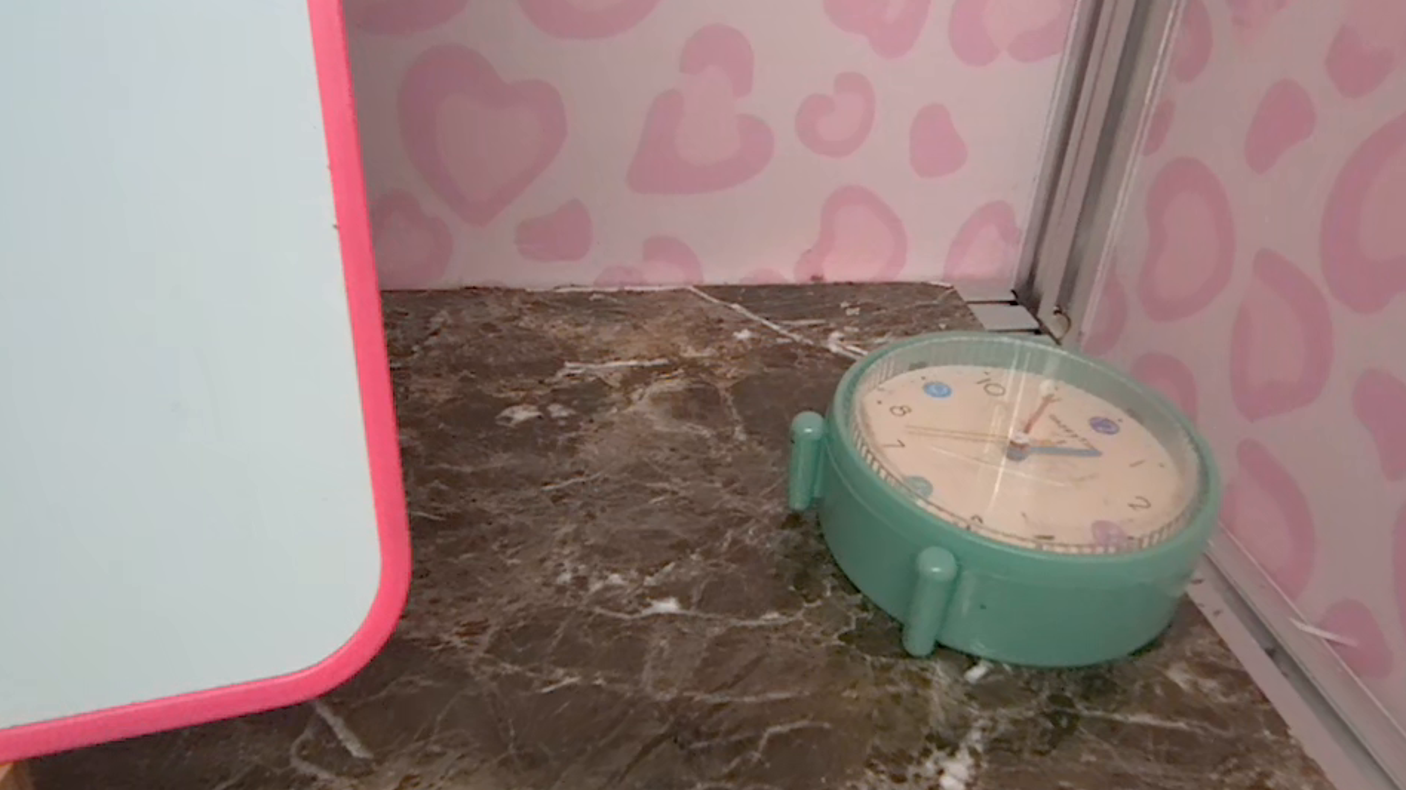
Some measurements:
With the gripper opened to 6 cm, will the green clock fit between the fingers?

no

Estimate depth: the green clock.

about 30.2 cm

